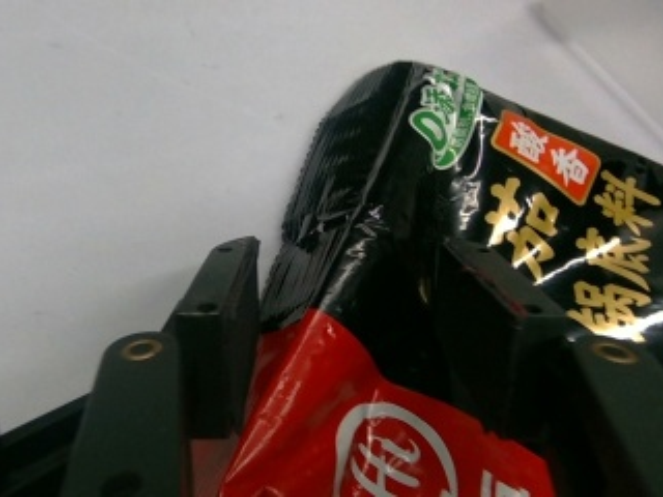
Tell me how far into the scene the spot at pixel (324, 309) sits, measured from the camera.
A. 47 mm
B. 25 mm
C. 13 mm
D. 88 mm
D
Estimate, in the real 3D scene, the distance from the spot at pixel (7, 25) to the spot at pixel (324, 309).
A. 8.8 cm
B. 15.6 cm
B
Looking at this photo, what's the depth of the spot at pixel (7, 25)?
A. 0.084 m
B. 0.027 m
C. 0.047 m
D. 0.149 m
D
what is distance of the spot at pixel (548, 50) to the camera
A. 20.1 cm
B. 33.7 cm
A
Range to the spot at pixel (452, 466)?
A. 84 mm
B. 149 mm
A
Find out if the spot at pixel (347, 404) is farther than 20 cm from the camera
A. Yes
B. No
B
